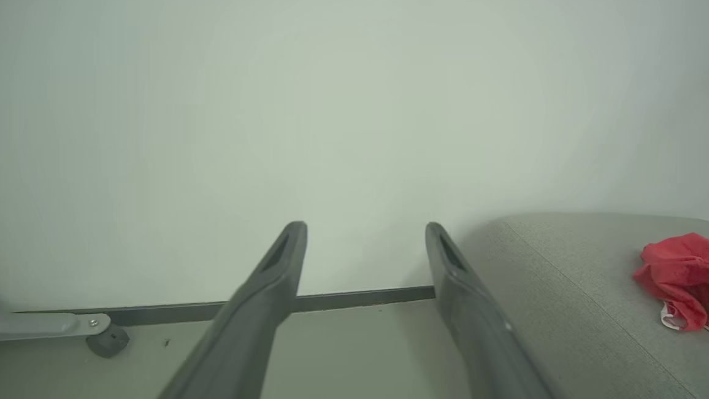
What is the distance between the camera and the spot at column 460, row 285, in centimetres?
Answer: 8.4 centimetres
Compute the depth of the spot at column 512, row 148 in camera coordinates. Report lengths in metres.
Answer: 0.612 metres
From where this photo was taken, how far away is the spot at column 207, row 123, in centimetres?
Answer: 44.4 centimetres
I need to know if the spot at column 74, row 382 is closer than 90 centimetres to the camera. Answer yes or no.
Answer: Yes
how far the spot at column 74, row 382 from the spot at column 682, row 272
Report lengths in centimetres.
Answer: 97.9 centimetres
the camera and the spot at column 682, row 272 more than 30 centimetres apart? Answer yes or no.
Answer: Yes
